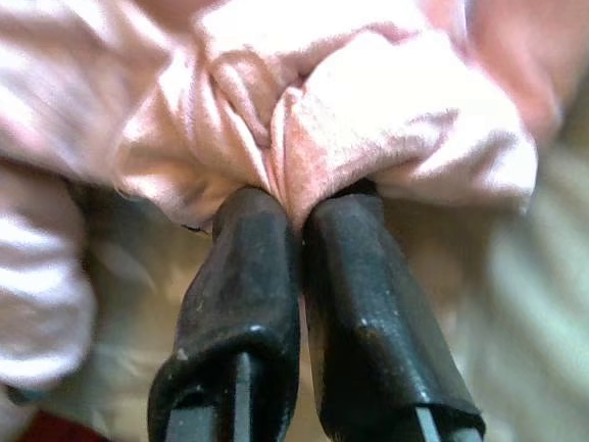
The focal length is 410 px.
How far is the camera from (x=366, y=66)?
8.7 centimetres

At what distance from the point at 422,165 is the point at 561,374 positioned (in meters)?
0.113

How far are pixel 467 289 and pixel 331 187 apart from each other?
4.32 inches

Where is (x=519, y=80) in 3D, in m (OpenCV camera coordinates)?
(0.069, -0.044, 0.127)

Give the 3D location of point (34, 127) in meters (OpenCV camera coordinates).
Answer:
(-0.098, -0.035, 0.150)

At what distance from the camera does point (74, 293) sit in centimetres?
17.8

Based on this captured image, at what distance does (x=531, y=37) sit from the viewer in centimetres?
13.0

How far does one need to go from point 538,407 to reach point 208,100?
0.501 feet

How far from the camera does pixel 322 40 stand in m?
0.087

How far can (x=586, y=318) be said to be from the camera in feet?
0.485

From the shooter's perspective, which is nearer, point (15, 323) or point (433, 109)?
point (433, 109)

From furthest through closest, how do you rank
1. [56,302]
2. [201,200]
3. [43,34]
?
[56,302], [43,34], [201,200]

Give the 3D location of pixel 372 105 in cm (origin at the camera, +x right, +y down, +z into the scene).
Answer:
(1.5, -2.3, 8.0)

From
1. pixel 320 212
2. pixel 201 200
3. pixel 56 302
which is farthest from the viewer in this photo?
pixel 56 302

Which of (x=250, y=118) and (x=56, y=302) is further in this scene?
(x=56, y=302)

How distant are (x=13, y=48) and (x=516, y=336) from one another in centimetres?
20.9

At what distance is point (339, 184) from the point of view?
2.94 inches

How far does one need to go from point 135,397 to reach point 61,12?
0.169m

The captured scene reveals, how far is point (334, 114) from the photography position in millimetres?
79

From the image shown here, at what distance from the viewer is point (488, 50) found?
12.7 cm

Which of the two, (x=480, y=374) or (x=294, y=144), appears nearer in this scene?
(x=294, y=144)

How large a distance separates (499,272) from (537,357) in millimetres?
33

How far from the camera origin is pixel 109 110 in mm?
151
